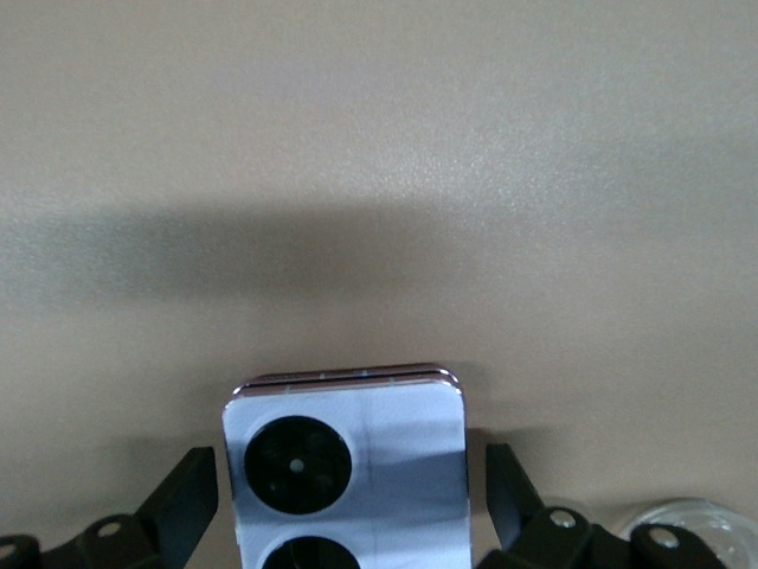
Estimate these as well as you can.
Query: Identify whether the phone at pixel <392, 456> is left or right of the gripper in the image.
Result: Right
